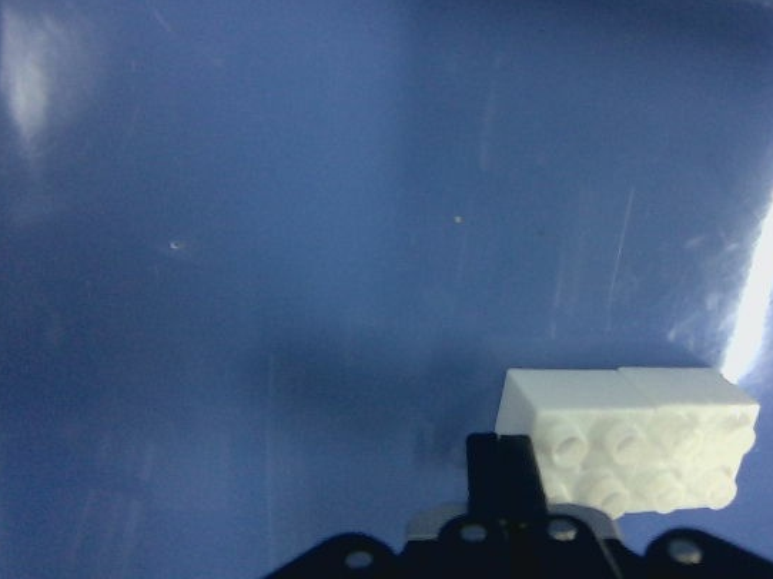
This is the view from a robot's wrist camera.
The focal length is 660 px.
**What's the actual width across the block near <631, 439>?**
0.035 m

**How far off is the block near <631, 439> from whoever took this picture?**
0.157 m

